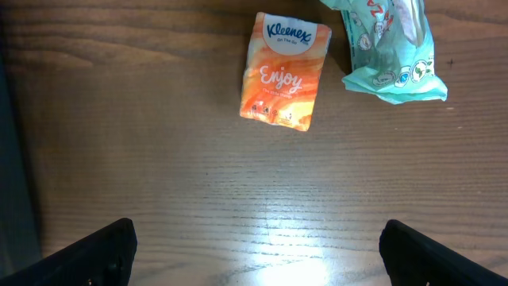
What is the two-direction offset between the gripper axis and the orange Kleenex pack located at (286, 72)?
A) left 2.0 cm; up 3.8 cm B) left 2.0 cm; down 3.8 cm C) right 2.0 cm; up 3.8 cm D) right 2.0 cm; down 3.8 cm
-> C) right 2.0 cm; up 3.8 cm
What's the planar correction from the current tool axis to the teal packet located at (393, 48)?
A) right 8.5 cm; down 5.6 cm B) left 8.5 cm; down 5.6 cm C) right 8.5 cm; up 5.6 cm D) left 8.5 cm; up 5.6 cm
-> C) right 8.5 cm; up 5.6 cm
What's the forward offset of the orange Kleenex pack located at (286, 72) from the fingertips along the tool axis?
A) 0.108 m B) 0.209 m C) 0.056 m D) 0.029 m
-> A) 0.108 m
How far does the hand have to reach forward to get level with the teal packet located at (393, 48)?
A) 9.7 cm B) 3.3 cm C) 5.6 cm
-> A) 9.7 cm
